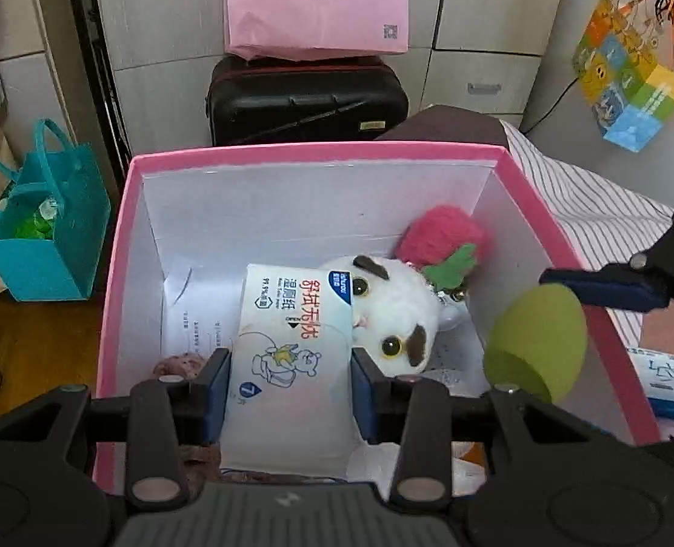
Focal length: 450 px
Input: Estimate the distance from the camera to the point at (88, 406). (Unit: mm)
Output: 85 mm
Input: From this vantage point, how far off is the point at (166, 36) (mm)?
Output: 741 mm
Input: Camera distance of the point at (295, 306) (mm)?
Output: 161 mm
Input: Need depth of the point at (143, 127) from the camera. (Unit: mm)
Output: 887 mm
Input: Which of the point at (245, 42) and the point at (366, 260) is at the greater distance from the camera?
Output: The point at (245, 42)
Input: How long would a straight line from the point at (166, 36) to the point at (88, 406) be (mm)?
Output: 860 mm
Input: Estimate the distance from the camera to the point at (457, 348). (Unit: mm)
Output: 280 mm
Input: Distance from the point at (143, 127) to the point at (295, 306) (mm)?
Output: 893 mm
